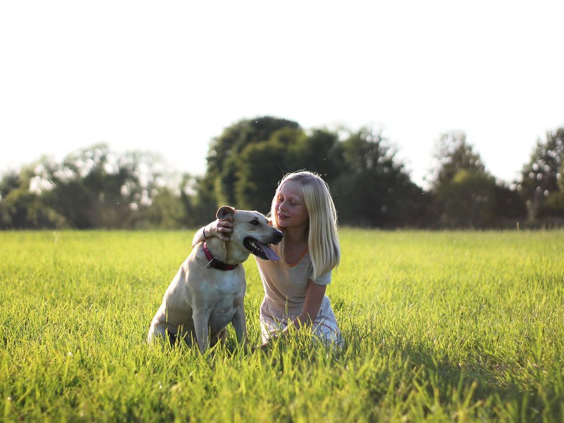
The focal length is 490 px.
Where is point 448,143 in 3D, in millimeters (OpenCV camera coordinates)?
(13671, -5618, 40406)

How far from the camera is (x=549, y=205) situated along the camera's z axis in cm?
2800

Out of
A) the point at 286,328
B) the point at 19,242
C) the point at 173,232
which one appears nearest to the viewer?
the point at 286,328

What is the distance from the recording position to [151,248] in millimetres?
12930

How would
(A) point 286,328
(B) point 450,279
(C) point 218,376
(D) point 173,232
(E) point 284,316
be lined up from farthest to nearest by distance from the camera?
(D) point 173,232
(B) point 450,279
(E) point 284,316
(A) point 286,328
(C) point 218,376

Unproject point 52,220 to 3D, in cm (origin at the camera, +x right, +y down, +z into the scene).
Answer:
(-1762, 65, 3781)

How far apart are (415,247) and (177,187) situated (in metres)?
30.4

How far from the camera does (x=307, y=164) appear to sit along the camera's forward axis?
118 feet

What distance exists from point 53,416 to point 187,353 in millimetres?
1018

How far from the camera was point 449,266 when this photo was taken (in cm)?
930

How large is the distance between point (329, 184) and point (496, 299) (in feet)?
97.5

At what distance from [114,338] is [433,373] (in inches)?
102

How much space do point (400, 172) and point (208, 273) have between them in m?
33.0

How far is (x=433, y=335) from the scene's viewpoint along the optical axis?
14.8ft

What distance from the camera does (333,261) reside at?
445 cm

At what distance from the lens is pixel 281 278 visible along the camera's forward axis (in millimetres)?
4738

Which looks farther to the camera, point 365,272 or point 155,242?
point 155,242

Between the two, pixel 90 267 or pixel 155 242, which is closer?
pixel 90 267

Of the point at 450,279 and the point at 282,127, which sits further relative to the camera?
the point at 282,127

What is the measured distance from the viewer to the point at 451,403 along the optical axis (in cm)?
293

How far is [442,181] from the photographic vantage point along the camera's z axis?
36.3 metres

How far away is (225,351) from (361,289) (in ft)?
11.9

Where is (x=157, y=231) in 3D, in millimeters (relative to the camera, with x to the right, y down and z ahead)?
(-5774, 910, 22766)
